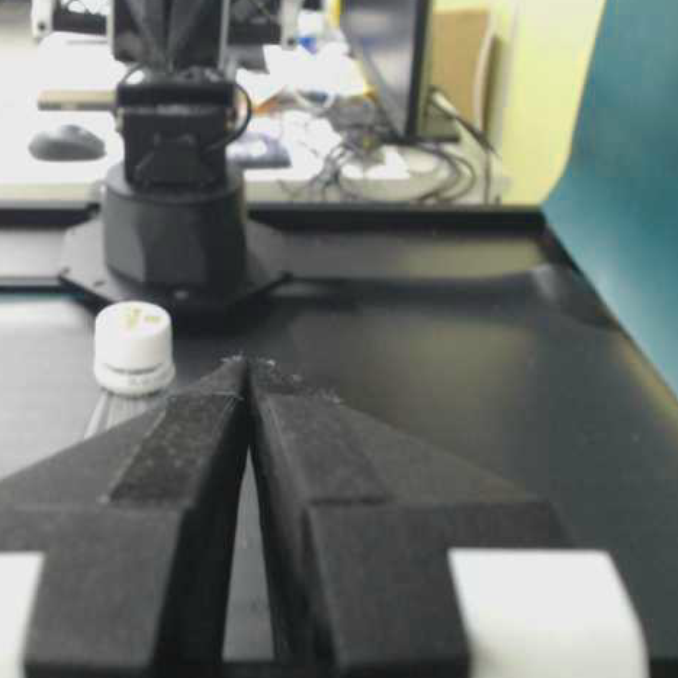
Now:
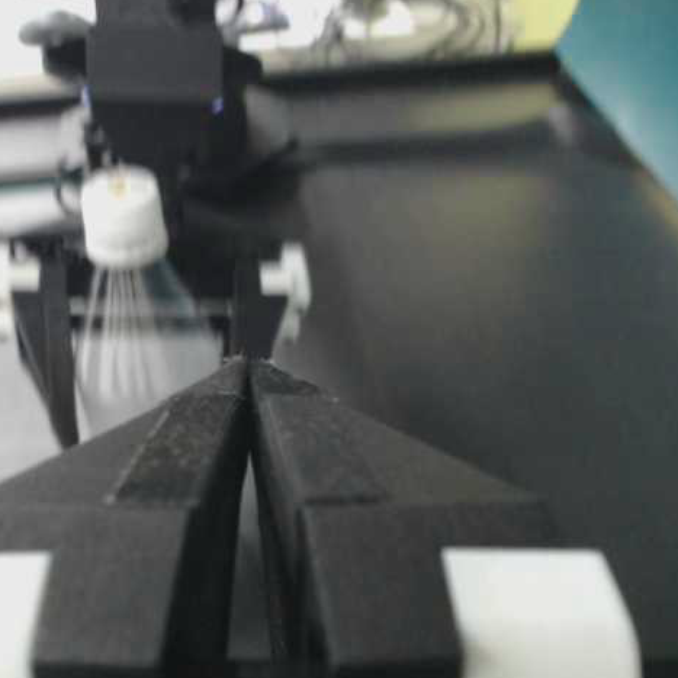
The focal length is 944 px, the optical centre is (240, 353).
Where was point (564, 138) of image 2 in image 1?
[546, 295]
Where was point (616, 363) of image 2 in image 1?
[589, 519]
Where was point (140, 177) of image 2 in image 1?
[153, 314]
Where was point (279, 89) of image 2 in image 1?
[278, 223]
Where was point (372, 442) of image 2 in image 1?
on the gripper
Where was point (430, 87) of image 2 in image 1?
[421, 234]
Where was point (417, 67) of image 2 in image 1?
[410, 214]
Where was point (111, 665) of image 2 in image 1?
on the gripper
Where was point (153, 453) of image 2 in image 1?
on the gripper
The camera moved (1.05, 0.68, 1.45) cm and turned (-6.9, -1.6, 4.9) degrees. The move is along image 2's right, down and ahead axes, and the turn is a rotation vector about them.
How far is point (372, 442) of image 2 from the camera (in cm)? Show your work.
In image 1: it moves with the camera, so can't triangulate
Estimated depth ~ 10.8 cm
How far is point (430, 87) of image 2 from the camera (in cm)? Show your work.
In image 1: (421, 234)
Lens distortion: small
With the camera's turn undone = (421, 234) rotated by (6.9, 1.6, -4.9) degrees = (437, 98)
Disparity in y = 98 - 87 = 11 px
Pixels from centre = 98 - 353 = -255 px
Depth = (focal length * move down - pixels from centre * move ahead) / disparity = (944 * 0.68 - (-255) * 1.45) / 11 = (641.92 - (-369.75)) / 11 = 1011.67 / 11 = 92.0 cm
